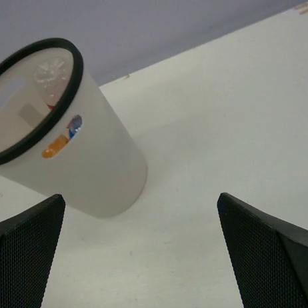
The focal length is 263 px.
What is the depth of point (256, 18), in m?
0.579
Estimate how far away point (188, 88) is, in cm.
54.6
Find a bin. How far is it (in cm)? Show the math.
Pixel: (92, 176)
Opposite edges: (35, 190), (83, 70)
Size in the image = √((83 - 35)² + (190 - 70)²) = 129 px
Real size ≈ 16.2 cm
Distance = focal length · real size / size in the image = 263 · 16.2 / 129 = 33.0 cm
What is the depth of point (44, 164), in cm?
29.7
